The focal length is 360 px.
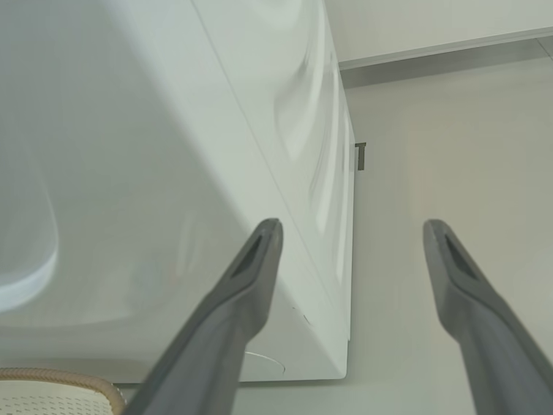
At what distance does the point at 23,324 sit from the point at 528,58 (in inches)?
40.44

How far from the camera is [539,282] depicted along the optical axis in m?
0.391

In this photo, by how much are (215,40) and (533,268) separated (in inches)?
17.38

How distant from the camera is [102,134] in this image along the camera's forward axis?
0.160 m

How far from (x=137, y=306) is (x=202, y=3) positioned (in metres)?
0.189

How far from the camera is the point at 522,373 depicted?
55mm

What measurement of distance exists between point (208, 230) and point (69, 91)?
0.267 ft

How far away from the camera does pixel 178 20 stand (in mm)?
160

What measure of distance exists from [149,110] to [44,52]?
0.121 feet

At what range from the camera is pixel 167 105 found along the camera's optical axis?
149mm

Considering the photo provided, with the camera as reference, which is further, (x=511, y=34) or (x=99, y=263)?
(x=511, y=34)

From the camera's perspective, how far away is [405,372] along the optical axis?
1.226 ft

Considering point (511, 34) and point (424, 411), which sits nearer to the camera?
point (424, 411)

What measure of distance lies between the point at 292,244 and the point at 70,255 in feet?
0.433

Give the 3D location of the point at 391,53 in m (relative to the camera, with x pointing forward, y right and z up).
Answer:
(0.778, 0.250, 0.339)

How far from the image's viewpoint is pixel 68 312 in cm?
28.1

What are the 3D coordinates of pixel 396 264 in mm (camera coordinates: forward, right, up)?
(482, 163, -78)

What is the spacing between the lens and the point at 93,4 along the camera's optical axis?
4.96 inches

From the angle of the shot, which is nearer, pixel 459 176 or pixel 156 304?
pixel 156 304

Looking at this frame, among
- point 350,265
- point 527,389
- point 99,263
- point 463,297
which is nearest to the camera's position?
point 527,389

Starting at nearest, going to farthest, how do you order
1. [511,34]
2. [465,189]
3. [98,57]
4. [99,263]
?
[98,57] → [99,263] → [465,189] → [511,34]

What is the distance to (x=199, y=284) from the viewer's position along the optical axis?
0.755ft

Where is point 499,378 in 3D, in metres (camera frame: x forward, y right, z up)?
(0.057, 0.039, -0.030)
